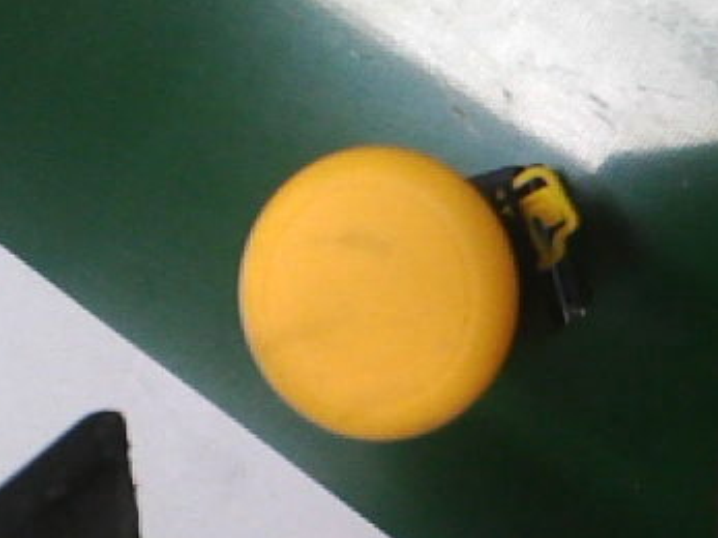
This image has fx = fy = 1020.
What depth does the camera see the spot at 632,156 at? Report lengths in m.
Roughly 0.191 m.
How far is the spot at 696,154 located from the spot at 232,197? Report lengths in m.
Around 0.095 m.
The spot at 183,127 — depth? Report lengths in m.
Roughly 0.219 m.
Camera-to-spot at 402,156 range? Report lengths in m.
The depth is 0.138 m.
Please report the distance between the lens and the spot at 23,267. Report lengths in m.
Close to 0.314 m.
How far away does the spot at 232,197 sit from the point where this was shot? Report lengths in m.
0.217 m.
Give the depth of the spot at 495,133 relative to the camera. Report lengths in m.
It's about 0.198 m away.
